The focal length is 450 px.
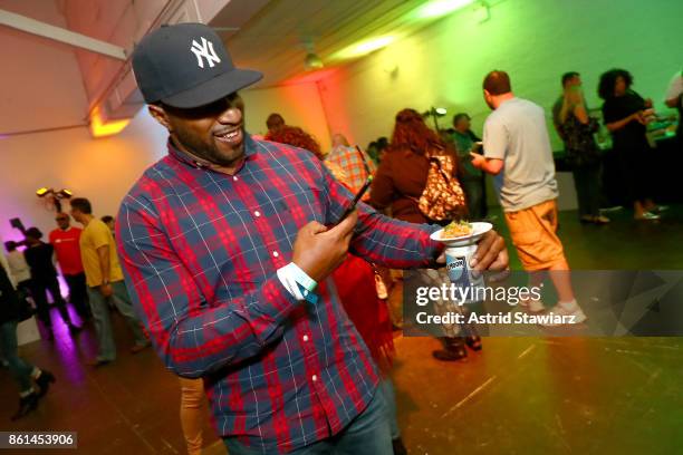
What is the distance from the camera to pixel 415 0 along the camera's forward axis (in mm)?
7203

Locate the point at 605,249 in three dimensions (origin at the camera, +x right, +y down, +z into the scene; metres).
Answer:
(2.84, 0.23, 4.78)

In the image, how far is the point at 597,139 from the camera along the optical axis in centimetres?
655

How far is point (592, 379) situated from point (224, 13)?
444 cm

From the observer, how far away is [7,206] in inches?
375

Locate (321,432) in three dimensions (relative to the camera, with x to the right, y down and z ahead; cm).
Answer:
(-5, 57, 125)

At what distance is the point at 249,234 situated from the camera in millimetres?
1191

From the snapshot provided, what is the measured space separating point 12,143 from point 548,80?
10826 millimetres

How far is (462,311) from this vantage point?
103 inches

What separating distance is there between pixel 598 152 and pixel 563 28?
8.75 ft

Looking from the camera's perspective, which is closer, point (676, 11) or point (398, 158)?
point (398, 158)

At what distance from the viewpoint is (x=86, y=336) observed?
675 centimetres

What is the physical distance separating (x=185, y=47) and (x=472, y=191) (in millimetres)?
6221

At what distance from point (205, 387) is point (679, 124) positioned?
655 cm

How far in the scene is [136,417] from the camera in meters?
3.76

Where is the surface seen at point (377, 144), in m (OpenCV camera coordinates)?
(0.74, -1.69, 9.03)

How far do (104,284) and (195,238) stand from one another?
4.62 meters

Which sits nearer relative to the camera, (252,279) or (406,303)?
(252,279)

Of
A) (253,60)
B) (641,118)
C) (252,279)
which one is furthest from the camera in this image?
(253,60)

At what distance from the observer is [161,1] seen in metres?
4.98

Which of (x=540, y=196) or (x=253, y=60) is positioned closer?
(x=540, y=196)

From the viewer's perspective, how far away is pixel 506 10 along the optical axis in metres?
7.77

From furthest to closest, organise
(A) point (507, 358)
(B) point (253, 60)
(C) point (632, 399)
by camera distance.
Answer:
(B) point (253, 60) > (A) point (507, 358) > (C) point (632, 399)
